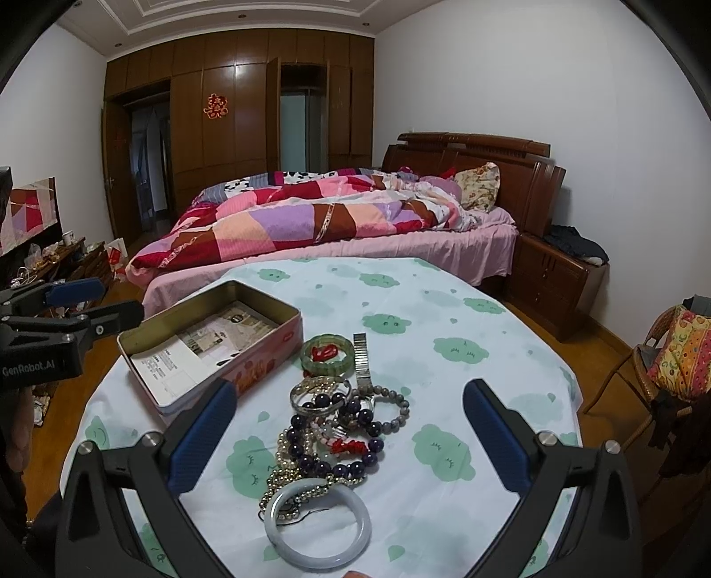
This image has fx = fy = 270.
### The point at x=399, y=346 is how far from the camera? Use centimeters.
I'd say 32.7 cm.

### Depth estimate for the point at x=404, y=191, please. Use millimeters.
1531 mm from the camera.

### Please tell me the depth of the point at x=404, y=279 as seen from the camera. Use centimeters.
The point at x=404, y=279 sits about 46.5 cm away.

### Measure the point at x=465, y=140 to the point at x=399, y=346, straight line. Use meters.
It comes to 2.144 m.

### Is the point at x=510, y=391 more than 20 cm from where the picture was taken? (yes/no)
Yes.

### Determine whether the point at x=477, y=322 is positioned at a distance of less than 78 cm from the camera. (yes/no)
Yes.

